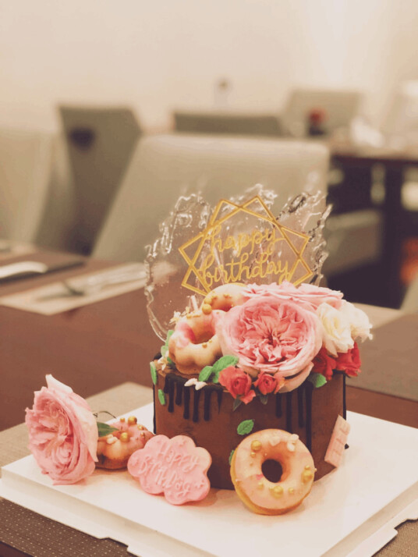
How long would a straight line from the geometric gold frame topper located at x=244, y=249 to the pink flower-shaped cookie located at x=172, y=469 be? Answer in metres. roughly 0.231m
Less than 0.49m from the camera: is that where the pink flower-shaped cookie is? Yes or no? no
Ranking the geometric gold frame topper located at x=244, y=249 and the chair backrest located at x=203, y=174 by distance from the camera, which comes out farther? the chair backrest
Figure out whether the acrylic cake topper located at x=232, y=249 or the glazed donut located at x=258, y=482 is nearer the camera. the glazed donut
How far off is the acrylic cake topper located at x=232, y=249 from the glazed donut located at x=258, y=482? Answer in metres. roughly 0.251m
